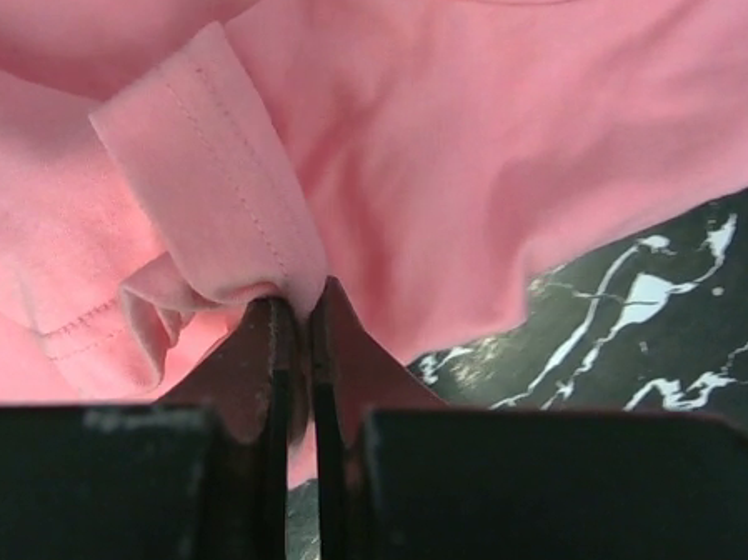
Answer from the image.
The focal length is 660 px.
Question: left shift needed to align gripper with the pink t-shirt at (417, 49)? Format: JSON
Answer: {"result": false}

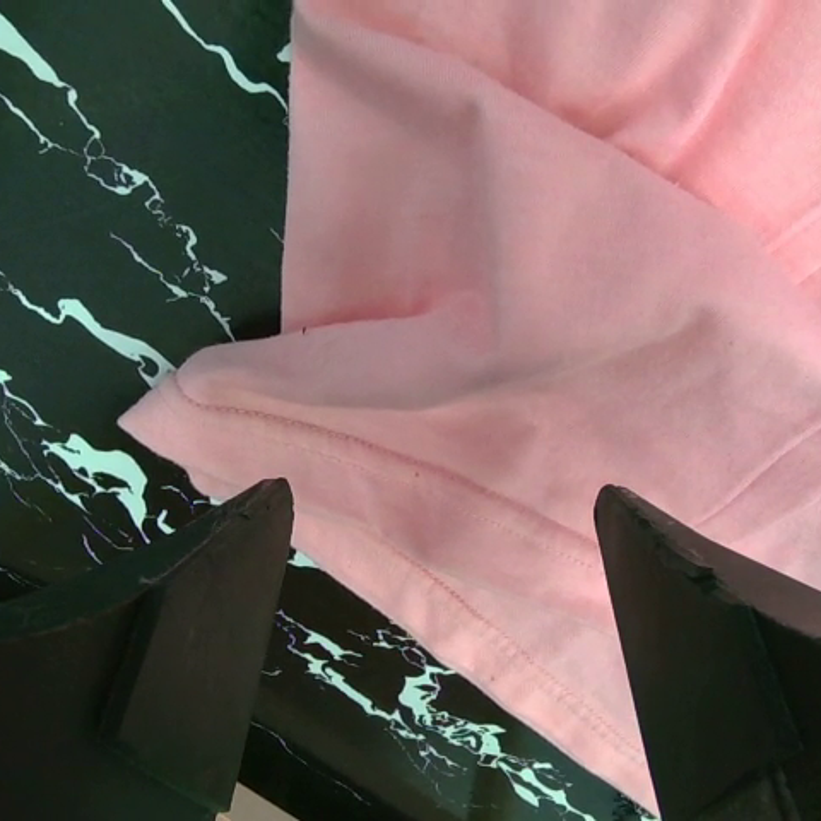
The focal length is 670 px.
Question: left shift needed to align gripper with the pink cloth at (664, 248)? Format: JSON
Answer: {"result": false}

